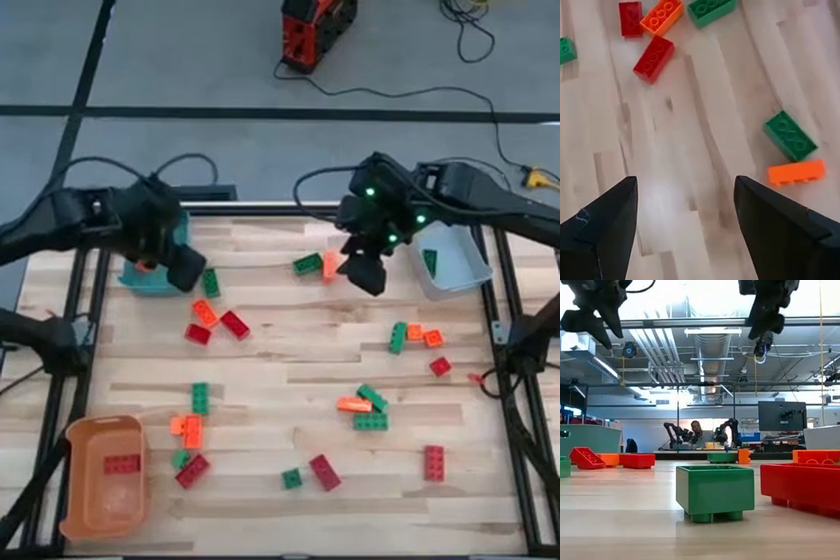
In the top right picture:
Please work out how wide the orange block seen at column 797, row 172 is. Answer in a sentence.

The span of the orange block seen at column 797, row 172 from edge to edge is 25mm.

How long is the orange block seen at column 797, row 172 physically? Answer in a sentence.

The true length of the orange block seen at column 797, row 172, not its pixel size, is 67mm.

